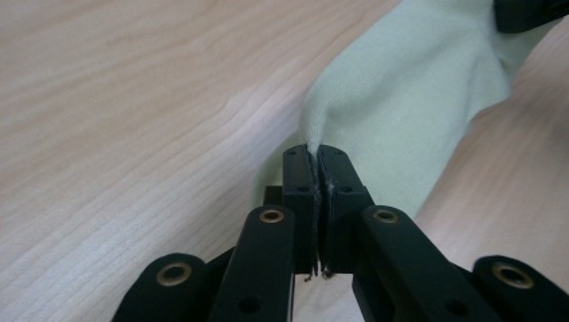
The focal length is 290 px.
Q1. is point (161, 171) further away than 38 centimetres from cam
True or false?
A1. False.

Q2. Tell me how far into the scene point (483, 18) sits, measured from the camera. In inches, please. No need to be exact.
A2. Approx. 6 inches.

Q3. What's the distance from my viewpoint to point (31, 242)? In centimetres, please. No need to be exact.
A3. Approx. 15 centimetres.

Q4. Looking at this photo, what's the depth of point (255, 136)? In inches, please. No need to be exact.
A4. Approx. 8 inches.

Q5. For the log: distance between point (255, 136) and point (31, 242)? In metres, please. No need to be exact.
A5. Approx. 0.13 metres.

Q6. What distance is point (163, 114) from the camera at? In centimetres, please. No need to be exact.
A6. Approx. 19 centimetres.

